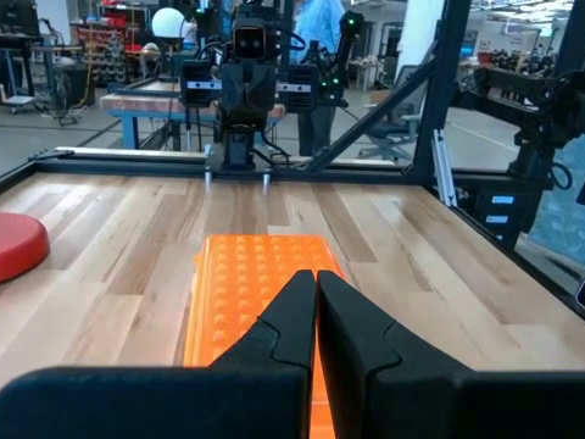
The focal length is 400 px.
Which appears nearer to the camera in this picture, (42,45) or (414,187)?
(414,187)

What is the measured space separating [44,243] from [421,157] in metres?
0.66

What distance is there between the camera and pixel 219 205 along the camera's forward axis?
620 millimetres

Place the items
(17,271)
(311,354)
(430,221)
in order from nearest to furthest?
(311,354), (17,271), (430,221)

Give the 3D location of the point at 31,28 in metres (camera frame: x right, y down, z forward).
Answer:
(-2.739, -1.998, 4.048)

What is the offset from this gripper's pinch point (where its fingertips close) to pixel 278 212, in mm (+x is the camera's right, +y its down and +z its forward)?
(-30, -30, 501)

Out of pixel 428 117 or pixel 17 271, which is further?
pixel 428 117

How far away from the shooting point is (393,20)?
3.79 m

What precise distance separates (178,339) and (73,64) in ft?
15.40

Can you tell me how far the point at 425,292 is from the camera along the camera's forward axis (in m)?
0.43

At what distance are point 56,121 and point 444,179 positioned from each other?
445.6 cm

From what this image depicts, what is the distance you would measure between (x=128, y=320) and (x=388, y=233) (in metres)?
0.36

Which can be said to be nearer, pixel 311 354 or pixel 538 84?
pixel 311 354

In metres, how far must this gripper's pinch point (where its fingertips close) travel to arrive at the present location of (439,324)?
0.32

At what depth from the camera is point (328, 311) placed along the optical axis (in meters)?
0.09

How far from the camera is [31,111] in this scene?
172.84 inches

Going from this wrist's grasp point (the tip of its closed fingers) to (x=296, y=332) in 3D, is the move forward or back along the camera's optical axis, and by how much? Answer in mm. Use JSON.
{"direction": "back", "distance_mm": 40}

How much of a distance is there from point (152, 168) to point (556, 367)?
658 millimetres

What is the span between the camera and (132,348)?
12.75 inches

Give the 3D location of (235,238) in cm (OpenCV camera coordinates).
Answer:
(-5.2, 1.7, 35.7)

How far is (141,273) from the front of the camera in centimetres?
42.5

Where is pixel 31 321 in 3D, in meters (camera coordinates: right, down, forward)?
(-0.230, 0.090, 0.339)

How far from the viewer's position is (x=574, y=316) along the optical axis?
411mm

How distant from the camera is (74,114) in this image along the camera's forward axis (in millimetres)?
4294

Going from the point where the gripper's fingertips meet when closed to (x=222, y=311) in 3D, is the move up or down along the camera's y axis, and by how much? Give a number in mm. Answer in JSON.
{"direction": "down", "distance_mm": 41}

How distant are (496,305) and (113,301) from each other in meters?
0.39

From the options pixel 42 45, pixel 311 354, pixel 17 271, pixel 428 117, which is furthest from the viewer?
pixel 42 45
